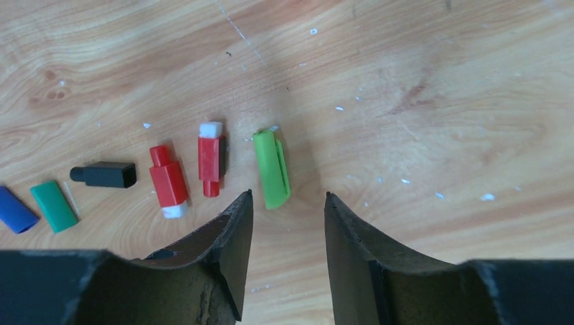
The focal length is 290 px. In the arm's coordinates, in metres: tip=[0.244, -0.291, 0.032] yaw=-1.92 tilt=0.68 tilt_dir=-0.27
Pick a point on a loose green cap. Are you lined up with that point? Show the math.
Loose green cap: pixel (272, 168)
Where the gripper would land if lowered vertically: (291, 191)
Error right in the image ~ -0.010 m
Error up in the image ~ 0.013 m
Image right, in the arm's axes = (cos(yaw), sin(yaw)) = (cos(-1.92), sin(-1.92)) = (-0.342, -0.940)
Image up, in the arm's axes = (-sin(yaw), cos(yaw)) = (0.940, -0.342)
Move = error right * image right + error up * image up = -0.010 * (-0.342, -0.940) + 0.013 * (0.940, -0.342) = (0.016, 0.005) m
New position = tip + move = (0.244, -0.291) + (0.016, 0.005) = (0.260, -0.286) m
Length of the move = sqrt(0.016**2 + 0.005**2) = 0.017 m
Lined up (within 0.02 m)? 0.017 < 0.02, so yes
